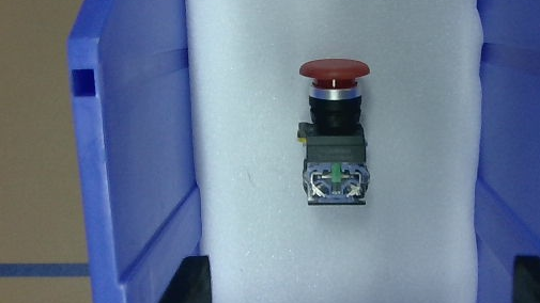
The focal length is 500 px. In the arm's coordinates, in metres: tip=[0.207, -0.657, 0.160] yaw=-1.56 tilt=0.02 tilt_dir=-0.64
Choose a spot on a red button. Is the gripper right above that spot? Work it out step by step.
Red button: at (330, 73)
Going straight down, the gripper lands at: (349, 172)
Offset right in the image ≈ -0.009 m
Offset up in the image ≈ 0.055 m
Image right, in the arm's axes = (cos(yaw), sin(yaw)) = (cos(-1.56), sin(-1.56)) = (0.011, -1.000)
Image up, in the arm's axes = (-sin(yaw), cos(yaw)) = (1.000, 0.011)
Move = offset right × image right + offset up × image up = -0.009 × (0.011, -1.000) + 0.055 × (1.000, 0.011) = (0.055, 0.010) m
New position = tip + move = (0.207, -0.657) + (0.055, 0.010) = (0.262, -0.647) m
Length of the move = √(0.055² + 0.010²) = 0.056 m
Lined up (within 0.02 m)? 0.056 ≥ 0.02, so no
